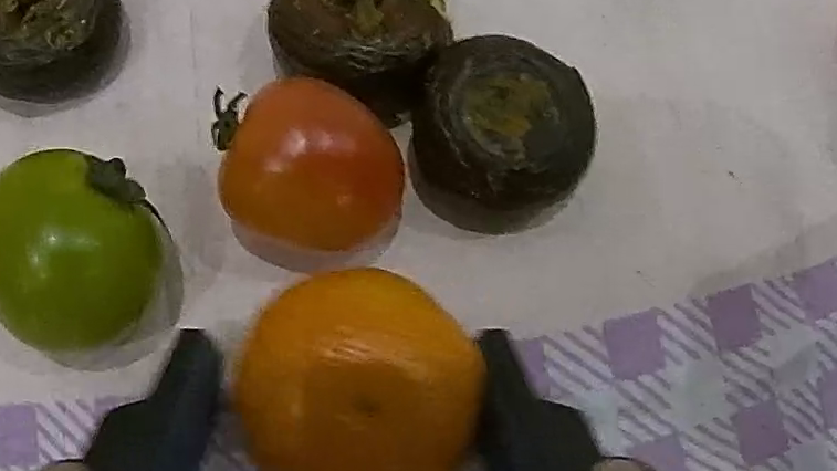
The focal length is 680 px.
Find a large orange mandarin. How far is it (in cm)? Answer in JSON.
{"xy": [357, 391], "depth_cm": 9.6}
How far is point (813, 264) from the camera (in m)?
0.132
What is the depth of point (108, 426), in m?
0.089
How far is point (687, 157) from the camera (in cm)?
14.5
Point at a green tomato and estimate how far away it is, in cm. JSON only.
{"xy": [69, 242], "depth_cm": 10.5}
